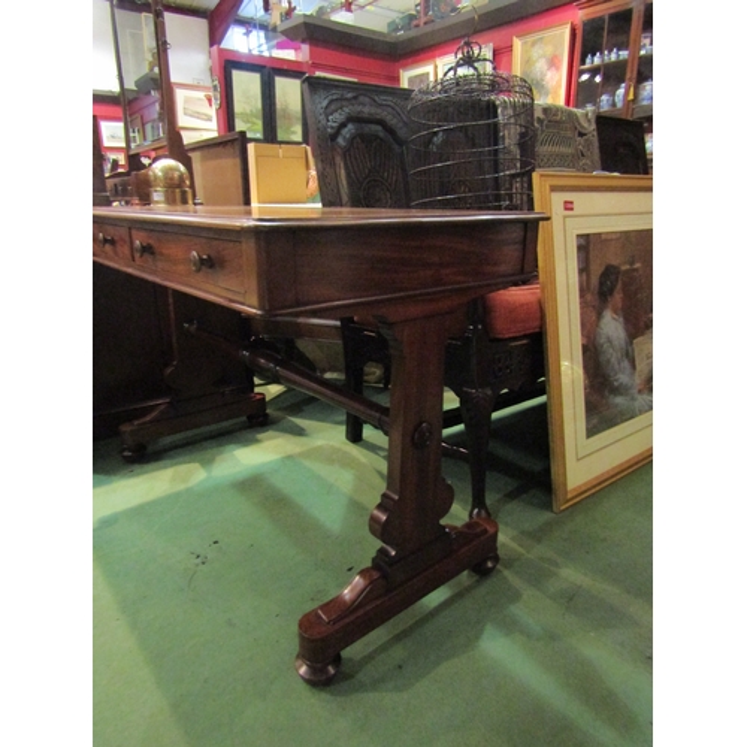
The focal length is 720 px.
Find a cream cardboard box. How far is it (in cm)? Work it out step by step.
Location: (278, 174)
Edges: (269, 144), (286, 203)
Size in pixels = sqrt((286 - 269)^2 + (203 - 144)^2) = 61 px
True size ≈ 23.0 cm
Depth = focal length * true size / size in pixels = 720 * 23.0 / 61 = 271.5 cm
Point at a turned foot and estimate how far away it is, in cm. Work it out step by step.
Location: (318, 670)
Edges: (298, 671), (338, 668)
Size in pixels = sqrt((338 - 298)^2 + (671 - 668)^2) = 40 px
True size ≈ 8.3 cm
Depth = focal length * true size / size in pixels = 720 * 8.3 / 40 = 149.4 cm
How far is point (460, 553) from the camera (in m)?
1.709
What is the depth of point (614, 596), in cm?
170.7
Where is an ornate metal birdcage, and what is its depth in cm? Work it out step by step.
Location: (472, 138)
Edges: (469, 208), (475, 42)
Size in pixels = sqrt((475 - 469)^2 + (208 - 42)^2) = 166 px
True size ≈ 55.6 cm
Depth = focal length * true size / size in pixels = 720 * 55.6 / 166 = 241.2 cm
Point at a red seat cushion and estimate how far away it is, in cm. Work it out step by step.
Location: (514, 311)
Edges: (486, 326), (538, 298)
Size in pixels = sqrt((538 - 486)^2 + (326 - 298)^2) = 59 px
True size ≈ 15.7 cm
Depth = focal length * true size / size in pixels = 720 * 15.7 / 59 = 191.6 cm
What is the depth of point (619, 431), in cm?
220.4
